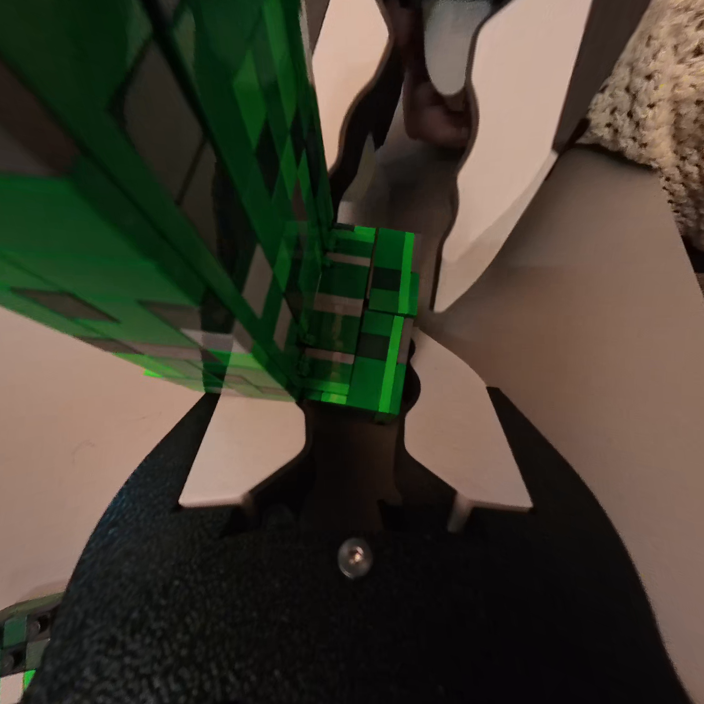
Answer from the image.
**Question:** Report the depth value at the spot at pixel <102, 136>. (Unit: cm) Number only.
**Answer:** 2.6

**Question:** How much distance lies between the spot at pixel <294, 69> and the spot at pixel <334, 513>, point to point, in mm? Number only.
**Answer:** 141

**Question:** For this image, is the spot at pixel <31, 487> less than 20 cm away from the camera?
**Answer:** yes

